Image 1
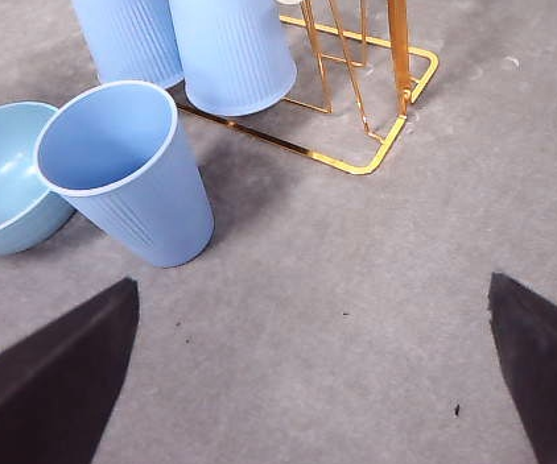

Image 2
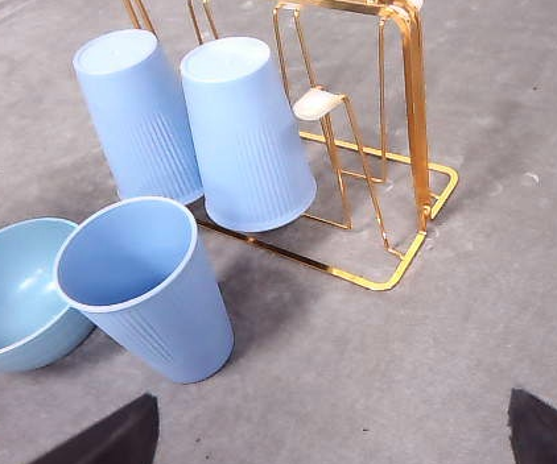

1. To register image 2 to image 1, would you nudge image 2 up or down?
up
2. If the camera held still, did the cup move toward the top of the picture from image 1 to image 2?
no
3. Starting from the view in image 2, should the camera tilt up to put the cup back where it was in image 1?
no
